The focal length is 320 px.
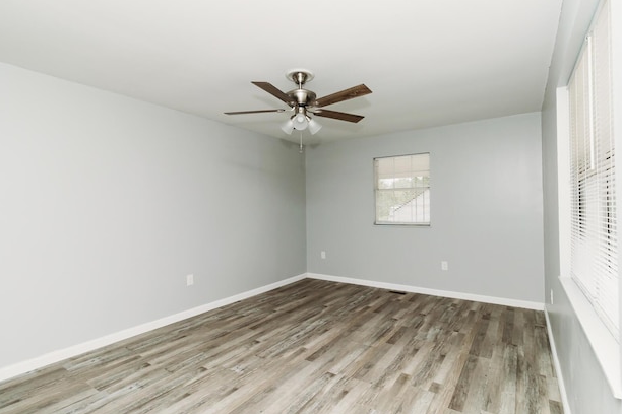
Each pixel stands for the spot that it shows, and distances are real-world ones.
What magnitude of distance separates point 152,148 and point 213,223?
1.17 meters

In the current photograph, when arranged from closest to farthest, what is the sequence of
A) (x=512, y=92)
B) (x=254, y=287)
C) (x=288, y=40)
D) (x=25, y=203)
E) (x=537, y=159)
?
(x=288, y=40)
(x=25, y=203)
(x=512, y=92)
(x=537, y=159)
(x=254, y=287)

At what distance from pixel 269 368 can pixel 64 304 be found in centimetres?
189

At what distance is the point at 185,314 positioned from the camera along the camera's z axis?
380cm

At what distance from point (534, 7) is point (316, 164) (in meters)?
4.11

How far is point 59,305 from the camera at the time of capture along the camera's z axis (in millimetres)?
2817

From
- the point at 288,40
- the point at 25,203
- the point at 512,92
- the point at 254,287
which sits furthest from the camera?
the point at 254,287

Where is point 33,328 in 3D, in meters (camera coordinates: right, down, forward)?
(-2.26, 0.99, 2.66)

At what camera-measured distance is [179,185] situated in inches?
148

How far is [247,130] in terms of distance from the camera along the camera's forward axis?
4656 mm

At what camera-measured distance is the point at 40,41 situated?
7.31ft

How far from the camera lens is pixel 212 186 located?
415 centimetres

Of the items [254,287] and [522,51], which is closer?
[522,51]

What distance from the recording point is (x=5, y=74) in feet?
8.34

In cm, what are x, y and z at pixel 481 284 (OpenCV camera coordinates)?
(229, 104, 432)

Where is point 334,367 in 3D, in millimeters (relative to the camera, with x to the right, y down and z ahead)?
(192, 1292, 2601)

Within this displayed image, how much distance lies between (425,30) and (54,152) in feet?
10.2

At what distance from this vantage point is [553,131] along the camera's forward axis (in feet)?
8.45

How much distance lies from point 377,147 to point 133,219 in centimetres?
356

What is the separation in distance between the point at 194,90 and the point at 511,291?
4427mm

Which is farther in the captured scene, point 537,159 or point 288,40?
point 537,159

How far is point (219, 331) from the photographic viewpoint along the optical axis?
11.1 ft

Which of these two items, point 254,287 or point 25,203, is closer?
point 25,203
